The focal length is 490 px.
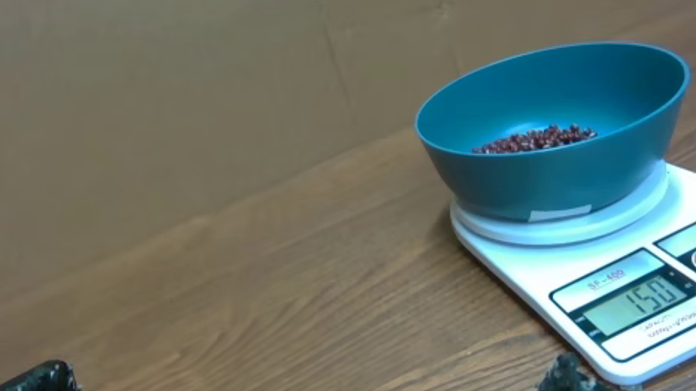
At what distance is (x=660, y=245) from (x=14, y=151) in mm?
609

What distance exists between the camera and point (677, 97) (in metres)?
0.275

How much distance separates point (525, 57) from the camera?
1.321 ft

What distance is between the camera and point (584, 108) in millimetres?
395

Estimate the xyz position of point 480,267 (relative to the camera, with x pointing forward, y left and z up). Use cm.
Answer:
(35.9, -9.6, -5.3)

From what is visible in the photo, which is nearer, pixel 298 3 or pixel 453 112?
pixel 453 112

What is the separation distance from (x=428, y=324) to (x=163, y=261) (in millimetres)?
328

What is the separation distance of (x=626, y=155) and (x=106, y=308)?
1.544 ft

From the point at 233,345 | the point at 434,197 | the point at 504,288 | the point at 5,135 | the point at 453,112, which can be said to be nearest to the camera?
the point at 504,288

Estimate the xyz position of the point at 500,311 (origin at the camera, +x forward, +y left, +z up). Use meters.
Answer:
(0.317, -0.098, -0.075)

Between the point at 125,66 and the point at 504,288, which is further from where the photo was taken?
the point at 125,66

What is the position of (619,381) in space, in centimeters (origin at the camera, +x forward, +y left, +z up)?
(24.4, -13.5, -9.3)

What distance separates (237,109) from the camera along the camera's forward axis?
1.888 ft

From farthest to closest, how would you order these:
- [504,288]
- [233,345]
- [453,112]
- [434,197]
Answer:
[434,197] → [453,112] → [233,345] → [504,288]

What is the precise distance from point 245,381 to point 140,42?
384mm

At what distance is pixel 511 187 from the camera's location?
30.0 centimetres

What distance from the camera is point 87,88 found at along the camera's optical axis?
519mm

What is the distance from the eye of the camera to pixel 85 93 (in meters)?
0.520

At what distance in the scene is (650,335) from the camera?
0.827ft

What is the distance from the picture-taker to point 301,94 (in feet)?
1.938

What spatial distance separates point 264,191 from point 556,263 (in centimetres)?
37.6

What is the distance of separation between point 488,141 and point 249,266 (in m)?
0.244
